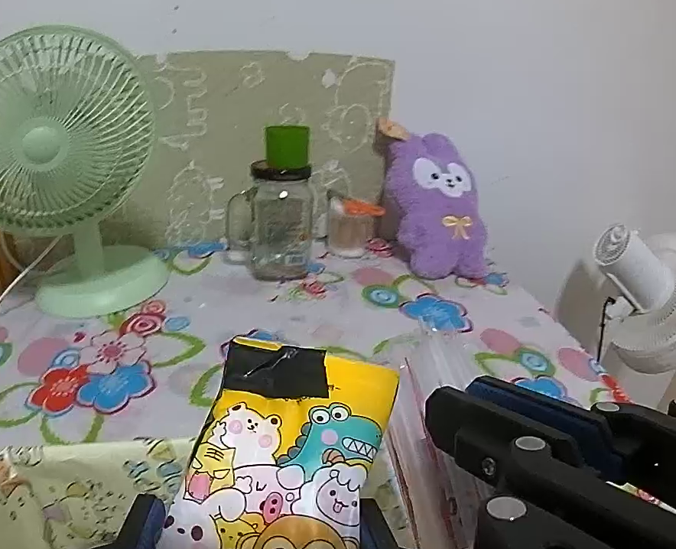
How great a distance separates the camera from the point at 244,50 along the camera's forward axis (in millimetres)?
582

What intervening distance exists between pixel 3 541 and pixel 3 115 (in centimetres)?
35.5

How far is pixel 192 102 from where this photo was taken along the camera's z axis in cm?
59.2

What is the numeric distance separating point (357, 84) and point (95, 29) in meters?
0.364

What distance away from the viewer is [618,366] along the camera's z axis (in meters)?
1.142

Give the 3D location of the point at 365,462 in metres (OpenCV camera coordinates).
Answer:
(0.008, 0.046, 0.110)

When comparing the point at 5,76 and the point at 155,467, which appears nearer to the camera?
the point at 155,467

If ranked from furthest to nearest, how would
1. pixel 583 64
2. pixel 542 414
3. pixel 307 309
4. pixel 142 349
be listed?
pixel 583 64 > pixel 307 309 > pixel 142 349 > pixel 542 414

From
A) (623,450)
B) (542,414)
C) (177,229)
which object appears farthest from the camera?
(177,229)

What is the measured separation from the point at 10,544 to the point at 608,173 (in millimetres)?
1043

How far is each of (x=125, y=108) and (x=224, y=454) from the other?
37.8 cm

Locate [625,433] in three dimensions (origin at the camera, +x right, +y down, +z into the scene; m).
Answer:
(0.077, 0.035, 0.101)

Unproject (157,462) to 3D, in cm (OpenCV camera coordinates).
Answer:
(-8.4, 8.7, 19.7)

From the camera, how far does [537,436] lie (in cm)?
9.8

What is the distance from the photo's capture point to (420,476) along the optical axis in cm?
13.5

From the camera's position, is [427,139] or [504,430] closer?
[504,430]

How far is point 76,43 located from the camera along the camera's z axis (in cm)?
33.7

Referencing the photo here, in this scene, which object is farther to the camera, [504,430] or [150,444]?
[150,444]

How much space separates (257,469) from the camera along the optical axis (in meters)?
0.106

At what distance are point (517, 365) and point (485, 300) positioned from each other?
0.460ft

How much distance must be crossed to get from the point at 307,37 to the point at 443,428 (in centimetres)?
60.6

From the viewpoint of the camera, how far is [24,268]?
572 mm

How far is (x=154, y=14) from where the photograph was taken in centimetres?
52.2
